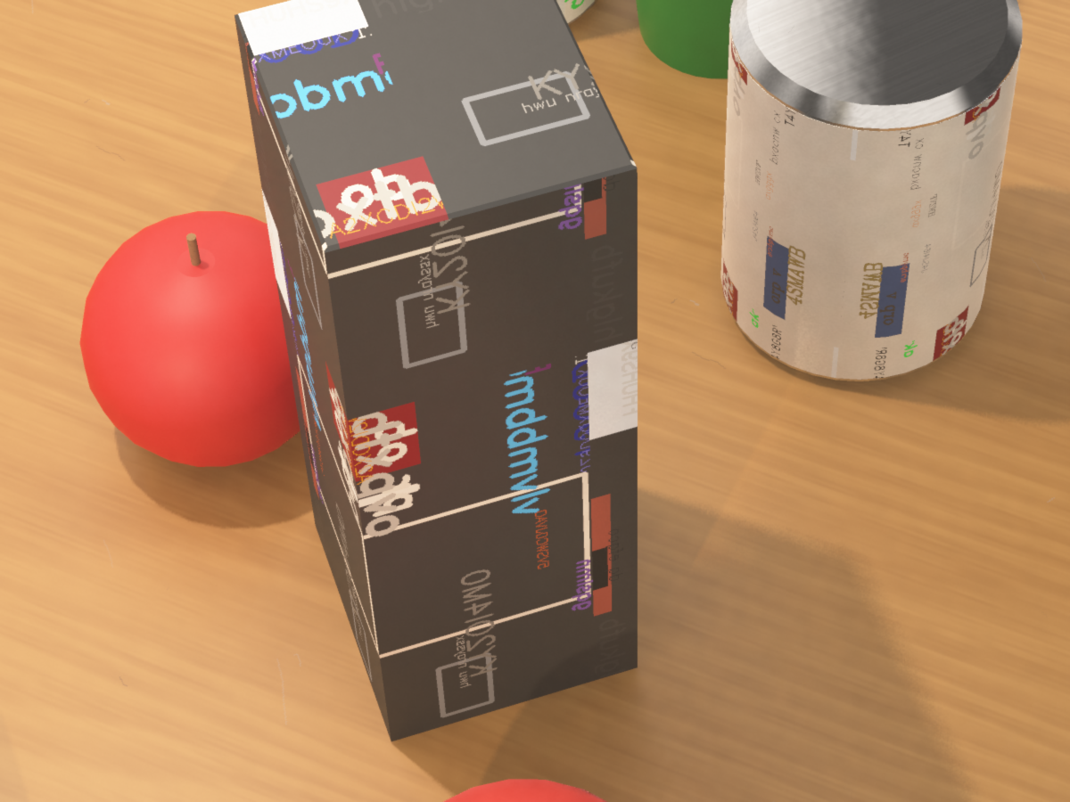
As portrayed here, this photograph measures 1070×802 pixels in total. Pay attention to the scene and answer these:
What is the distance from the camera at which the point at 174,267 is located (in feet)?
2.419

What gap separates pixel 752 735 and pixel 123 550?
0.576 ft

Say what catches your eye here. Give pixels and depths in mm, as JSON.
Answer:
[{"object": "box", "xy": [456, 339], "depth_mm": 604}]

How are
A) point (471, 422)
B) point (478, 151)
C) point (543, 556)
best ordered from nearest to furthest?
point (478, 151)
point (471, 422)
point (543, 556)

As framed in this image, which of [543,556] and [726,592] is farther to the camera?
[726,592]

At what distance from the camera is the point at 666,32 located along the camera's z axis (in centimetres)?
85.0

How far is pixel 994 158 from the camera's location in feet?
2.414

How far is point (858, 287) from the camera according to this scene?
75.1 cm

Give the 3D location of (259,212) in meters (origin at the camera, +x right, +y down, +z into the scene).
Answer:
(-0.080, -0.055, 0.832)

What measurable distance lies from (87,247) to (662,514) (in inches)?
7.52

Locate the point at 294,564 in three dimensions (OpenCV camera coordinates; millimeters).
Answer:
(-64, 43, 757)

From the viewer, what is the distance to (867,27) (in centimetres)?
71.8

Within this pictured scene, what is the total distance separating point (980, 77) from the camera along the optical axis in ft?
2.319

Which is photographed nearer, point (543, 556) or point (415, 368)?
point (415, 368)

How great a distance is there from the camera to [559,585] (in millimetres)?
691

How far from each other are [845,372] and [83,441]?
21.0 centimetres

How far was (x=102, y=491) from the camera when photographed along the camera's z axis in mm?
773

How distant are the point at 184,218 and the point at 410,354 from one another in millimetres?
169
